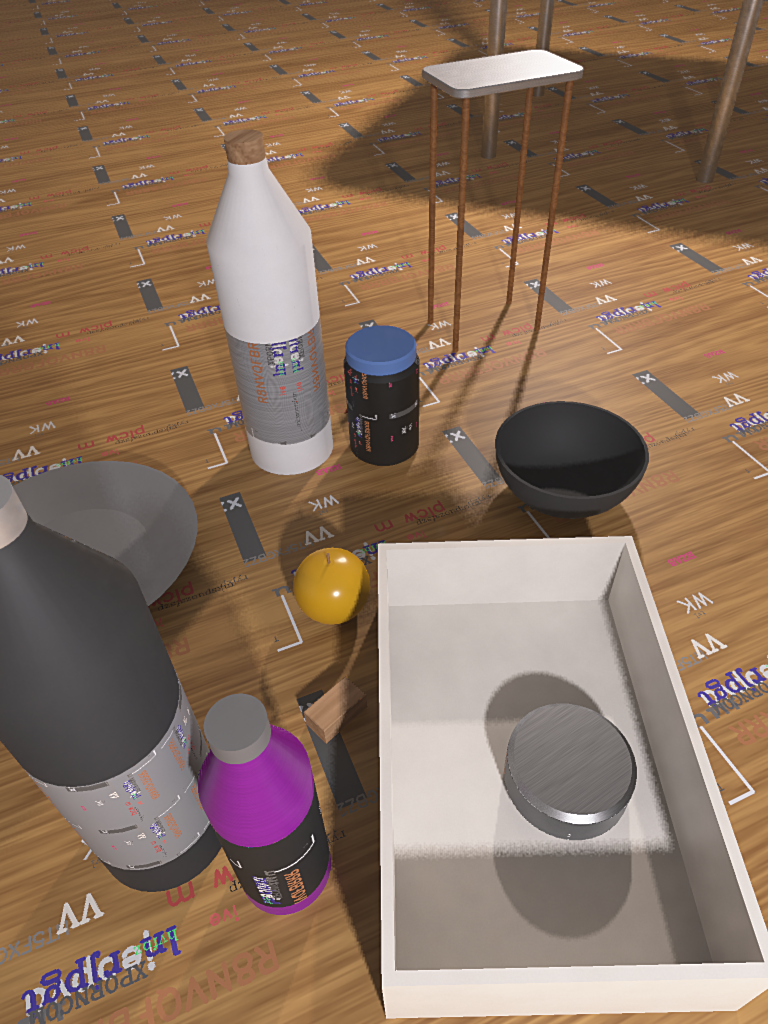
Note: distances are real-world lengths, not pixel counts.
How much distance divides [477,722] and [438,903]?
0.423ft

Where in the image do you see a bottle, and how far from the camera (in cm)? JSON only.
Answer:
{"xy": [264, 806], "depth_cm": 36.3}

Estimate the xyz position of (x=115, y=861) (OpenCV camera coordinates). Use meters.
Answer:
(-0.160, 0.208, 0.436)

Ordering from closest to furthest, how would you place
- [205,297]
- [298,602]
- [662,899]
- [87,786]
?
[87,786] < [662,899] < [298,602] < [205,297]

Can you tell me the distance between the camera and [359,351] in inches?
26.69

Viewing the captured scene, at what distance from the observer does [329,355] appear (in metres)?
0.904

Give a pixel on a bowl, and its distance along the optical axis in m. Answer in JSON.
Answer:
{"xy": [570, 458], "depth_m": 0.742}

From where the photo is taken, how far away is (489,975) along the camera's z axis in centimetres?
36.9

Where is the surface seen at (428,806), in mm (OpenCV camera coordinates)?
(31, 202, 503)

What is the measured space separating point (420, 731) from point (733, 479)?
1.367 ft

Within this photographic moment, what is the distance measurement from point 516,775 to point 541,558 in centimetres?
17.4

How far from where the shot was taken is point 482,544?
57.5 centimetres

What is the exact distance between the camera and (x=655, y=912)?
1.483ft

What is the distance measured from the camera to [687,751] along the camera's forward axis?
1.510 ft

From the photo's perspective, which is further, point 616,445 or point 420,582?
point 616,445

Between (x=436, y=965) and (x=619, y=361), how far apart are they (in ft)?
2.220

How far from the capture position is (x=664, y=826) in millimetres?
488

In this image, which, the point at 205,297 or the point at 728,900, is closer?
the point at 728,900

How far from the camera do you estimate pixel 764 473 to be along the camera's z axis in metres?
0.730
